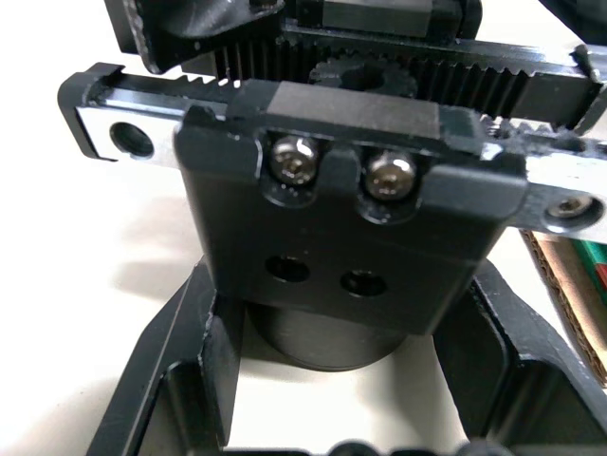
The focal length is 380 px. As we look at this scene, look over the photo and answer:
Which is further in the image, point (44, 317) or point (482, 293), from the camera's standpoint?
point (44, 317)

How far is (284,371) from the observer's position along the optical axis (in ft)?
0.281

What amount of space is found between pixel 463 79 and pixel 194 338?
6.1cm

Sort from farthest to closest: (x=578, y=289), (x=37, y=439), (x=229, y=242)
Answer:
(x=578, y=289) → (x=37, y=439) → (x=229, y=242)

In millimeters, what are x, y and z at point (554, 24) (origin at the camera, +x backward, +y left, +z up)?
(-255, -175, 139)

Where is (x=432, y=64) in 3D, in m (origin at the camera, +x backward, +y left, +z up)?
(-0.062, -0.022, 0.027)

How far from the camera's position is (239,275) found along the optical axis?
0.056m

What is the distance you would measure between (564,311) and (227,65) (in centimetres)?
10.4

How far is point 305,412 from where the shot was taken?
8.1 cm

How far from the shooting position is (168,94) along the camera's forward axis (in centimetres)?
5.8

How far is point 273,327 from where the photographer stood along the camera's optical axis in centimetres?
7.6

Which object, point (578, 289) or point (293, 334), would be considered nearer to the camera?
point (293, 334)

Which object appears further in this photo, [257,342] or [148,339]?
[257,342]

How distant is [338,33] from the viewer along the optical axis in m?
0.063

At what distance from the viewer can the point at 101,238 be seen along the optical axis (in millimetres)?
107

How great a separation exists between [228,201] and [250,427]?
5.4 cm

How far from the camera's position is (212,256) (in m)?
0.055

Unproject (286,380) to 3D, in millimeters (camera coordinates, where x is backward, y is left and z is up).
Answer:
(-84, 3, -35)

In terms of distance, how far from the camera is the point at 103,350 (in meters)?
0.087

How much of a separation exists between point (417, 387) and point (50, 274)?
0.098 m

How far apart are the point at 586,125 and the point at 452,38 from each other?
1.22 inches

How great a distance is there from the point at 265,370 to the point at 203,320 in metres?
0.030

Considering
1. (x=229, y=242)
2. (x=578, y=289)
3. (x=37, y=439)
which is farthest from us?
(x=578, y=289)
